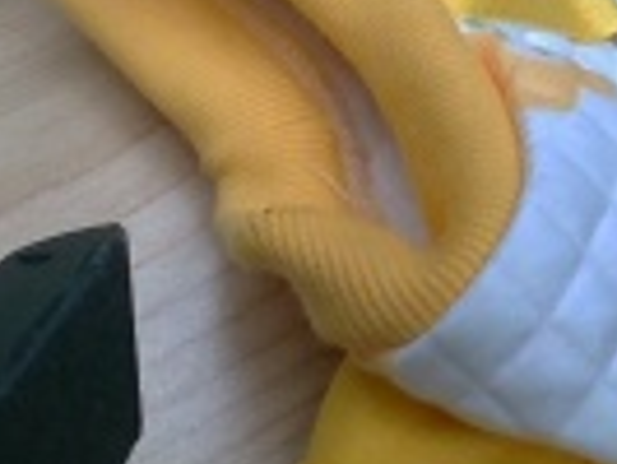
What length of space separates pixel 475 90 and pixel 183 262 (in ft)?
0.190

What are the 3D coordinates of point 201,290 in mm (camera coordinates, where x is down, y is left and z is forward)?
(10, 17, 168)

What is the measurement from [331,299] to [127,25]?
0.242ft

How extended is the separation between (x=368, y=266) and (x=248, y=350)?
0.041m

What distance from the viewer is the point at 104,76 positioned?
190 mm

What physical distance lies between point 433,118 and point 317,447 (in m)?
0.049

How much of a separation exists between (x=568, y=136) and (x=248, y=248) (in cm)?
4.6

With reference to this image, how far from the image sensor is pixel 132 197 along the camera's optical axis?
176 millimetres

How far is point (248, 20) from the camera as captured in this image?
0.586ft

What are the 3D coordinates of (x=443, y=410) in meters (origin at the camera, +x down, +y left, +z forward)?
(0.024, -0.018, 0.135)

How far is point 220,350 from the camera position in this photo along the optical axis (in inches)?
6.38

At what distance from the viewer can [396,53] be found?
15.2 cm

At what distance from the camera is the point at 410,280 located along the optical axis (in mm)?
125

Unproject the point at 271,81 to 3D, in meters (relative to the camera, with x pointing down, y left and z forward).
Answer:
(-0.026, 0.006, 0.172)

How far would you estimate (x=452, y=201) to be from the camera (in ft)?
0.439

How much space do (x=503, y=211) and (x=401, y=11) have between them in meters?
0.043

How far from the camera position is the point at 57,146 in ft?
0.594

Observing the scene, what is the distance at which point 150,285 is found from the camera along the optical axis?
0.167 m
